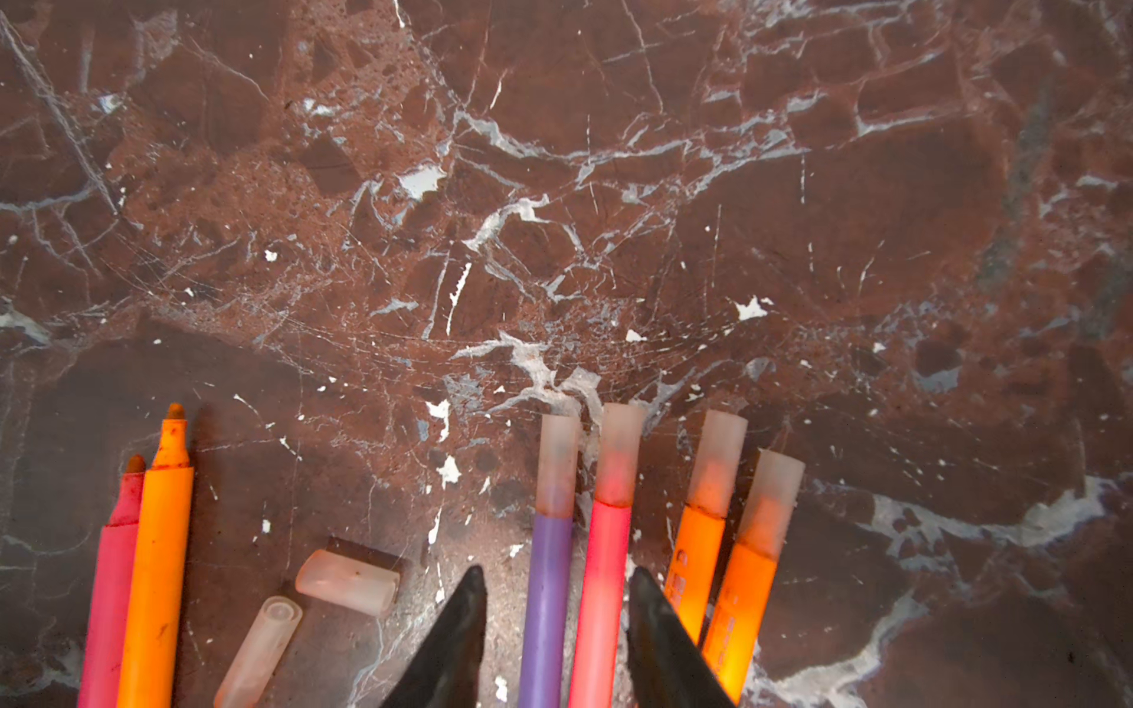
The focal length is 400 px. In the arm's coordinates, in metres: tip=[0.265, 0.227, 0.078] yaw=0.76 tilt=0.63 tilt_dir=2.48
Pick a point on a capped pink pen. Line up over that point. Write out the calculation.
Capped pink pen: pixel (603, 570)
Going straight down, the gripper lands at: (563, 525)
Gap right in the image: about 0.015 m
Gap up in the image: about -0.014 m
Image right, in the arm's axes = (cos(yaw), sin(yaw)) = (cos(0.76), sin(0.76)) = (0.725, 0.689)
Image up, in the arm's axes = (-sin(yaw), cos(yaw)) = (-0.689, 0.725)
Move = gap right * image right + gap up * image up = 0.015 * (0.725, 0.689) + (-0.014) * (-0.689, 0.725) = (0.021, 0.000) m
Goal = tip + move = (0.265, 0.227) + (0.021, 0.000) = (0.286, 0.227) m
Length of the move = sqrt(0.021^2 + 0.000^2) = 0.021 m
Lined up before the move (within 0.02 m)? 0.021 >= 0.02, so no
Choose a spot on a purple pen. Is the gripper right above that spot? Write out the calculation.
Purple pen: pixel (546, 589)
Going straight down, the gripper lands at: (563, 525)
Gap right in the image: about -0.007 m
Gap up in the image: about -0.021 m
Image right, in the arm's axes = (cos(yaw), sin(yaw)) = (cos(0.76), sin(0.76)) = (0.725, 0.689)
Image up, in the arm's axes = (-sin(yaw), cos(yaw)) = (-0.689, 0.725)
Move = gap right * image right + gap up * image up = -0.007 * (0.725, 0.689) + (-0.021) * (-0.689, 0.725) = (0.009, -0.020) m
Goal = tip + move = (0.265, 0.227) + (0.009, -0.020) = (0.274, 0.207) m
Length of the move = sqrt(0.009^2 + (-0.020)^2) = 0.022 m
Lined up (within 0.02 m)? 0.022 >= 0.02, so no
